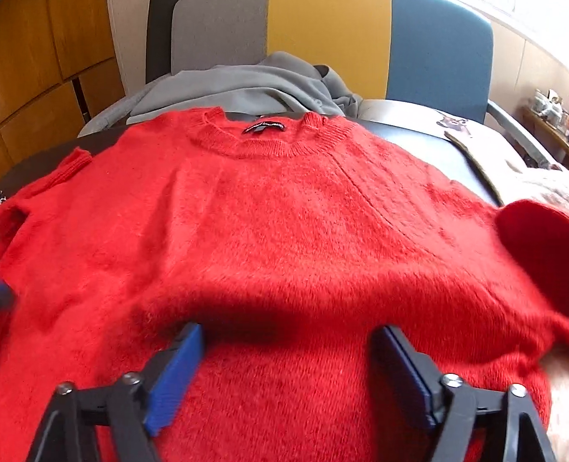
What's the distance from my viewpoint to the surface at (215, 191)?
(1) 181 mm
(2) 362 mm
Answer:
1
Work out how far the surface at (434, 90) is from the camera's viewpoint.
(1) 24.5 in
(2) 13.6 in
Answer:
1
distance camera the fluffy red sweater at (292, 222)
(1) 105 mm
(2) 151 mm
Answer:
2
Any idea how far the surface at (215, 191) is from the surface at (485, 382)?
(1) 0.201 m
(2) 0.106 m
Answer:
1
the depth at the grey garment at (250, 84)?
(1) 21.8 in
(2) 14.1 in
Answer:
1
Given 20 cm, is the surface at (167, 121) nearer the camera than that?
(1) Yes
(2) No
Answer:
2
